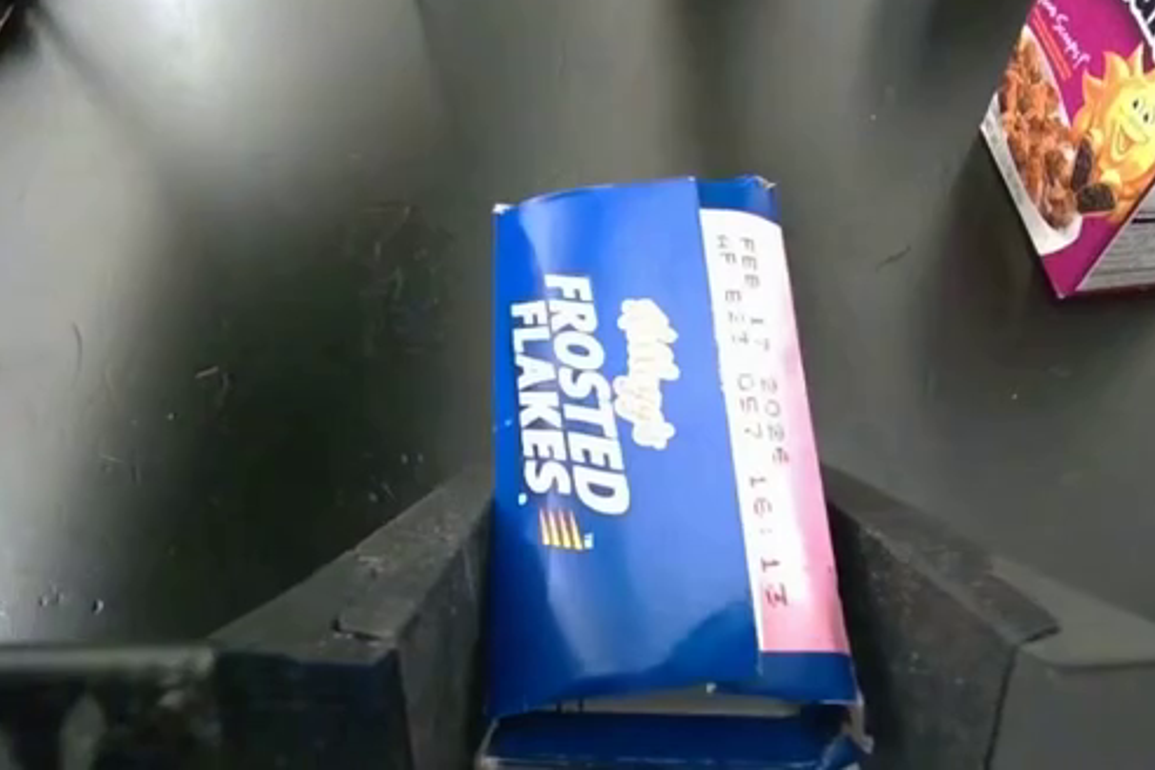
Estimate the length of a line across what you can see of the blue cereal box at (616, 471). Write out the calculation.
True span ≈ 3.7 cm
Edge pixels: (496, 471), (818, 471)
Span in the image = 818 − 496 = 322 px
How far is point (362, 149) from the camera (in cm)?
29.0
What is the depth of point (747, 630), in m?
0.075
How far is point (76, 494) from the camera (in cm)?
23.3
